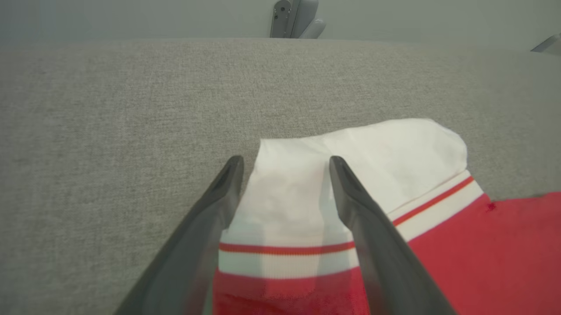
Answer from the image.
Could you estimate how far the surface at <100, 264> is from the camera (meters)? Number only.
Answer: 0.092
What depth would a depth sensor at the camera report for the surface at <255, 96> (meters)? Number only.
Answer: 0.152
What distance is the surface at <274, 291> from the camera at (meters)? Number only.
Answer: 0.094
Which one's further back, the surface at <164, 32> or the surface at <226, 94>?
Answer: surface at <164, 32>
Looking at this photo, is the surface at <462, 38> farther from the camera than the surface at <225, 27>? Reply YES or NO.
Answer: YES.
